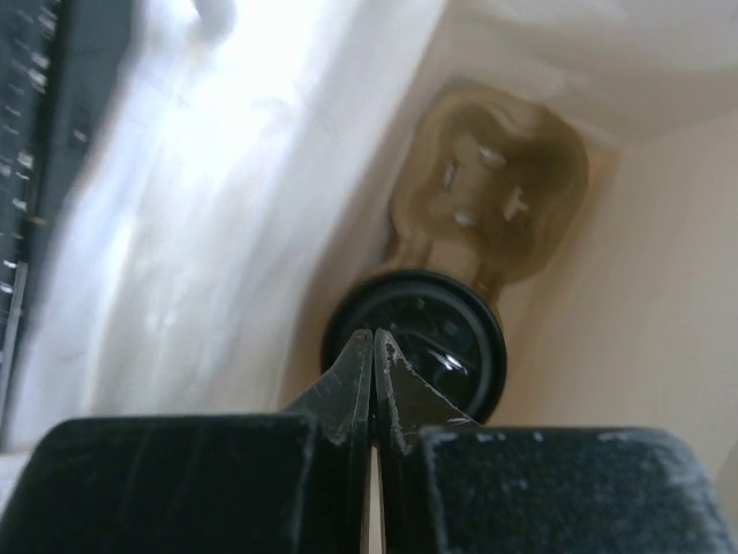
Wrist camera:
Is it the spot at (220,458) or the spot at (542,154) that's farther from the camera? the spot at (542,154)
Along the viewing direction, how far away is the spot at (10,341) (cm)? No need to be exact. 26 cm
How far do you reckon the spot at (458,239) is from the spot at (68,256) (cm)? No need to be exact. 23 cm
